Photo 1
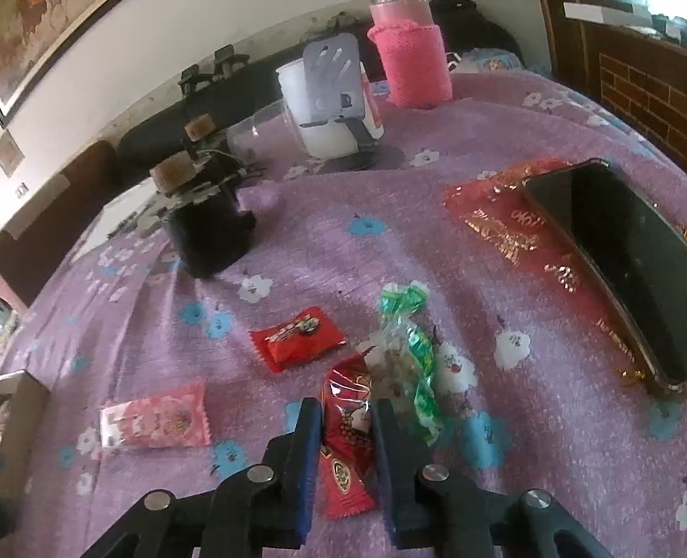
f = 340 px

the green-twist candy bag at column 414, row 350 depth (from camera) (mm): 132
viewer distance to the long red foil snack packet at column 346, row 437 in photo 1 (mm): 109
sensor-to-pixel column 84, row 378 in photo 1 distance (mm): 220
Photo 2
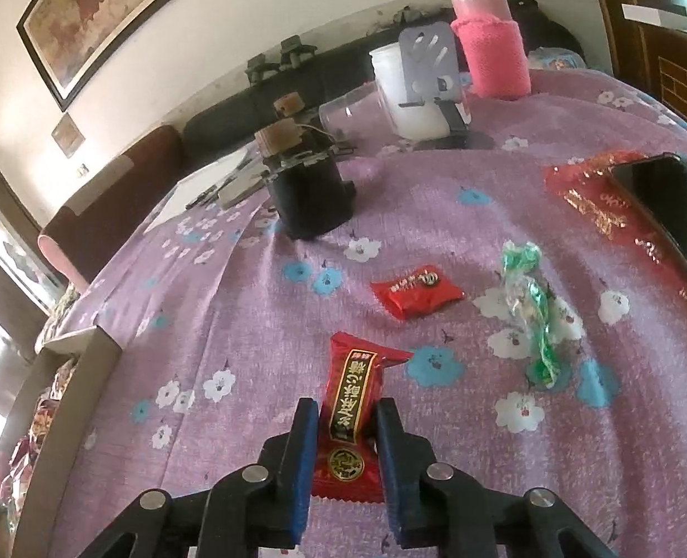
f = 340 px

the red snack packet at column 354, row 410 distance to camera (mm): 113
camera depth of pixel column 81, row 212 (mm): 1126
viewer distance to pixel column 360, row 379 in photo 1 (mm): 123
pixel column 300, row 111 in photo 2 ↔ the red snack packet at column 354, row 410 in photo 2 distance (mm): 373
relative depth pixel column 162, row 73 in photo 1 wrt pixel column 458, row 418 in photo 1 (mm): 1178
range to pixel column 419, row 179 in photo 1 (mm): 232
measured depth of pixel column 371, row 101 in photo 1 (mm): 288
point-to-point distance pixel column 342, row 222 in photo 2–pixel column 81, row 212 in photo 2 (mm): 1429
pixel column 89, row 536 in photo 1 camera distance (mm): 117
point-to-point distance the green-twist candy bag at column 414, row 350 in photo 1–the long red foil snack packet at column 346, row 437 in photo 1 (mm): 44
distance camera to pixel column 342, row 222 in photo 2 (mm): 261
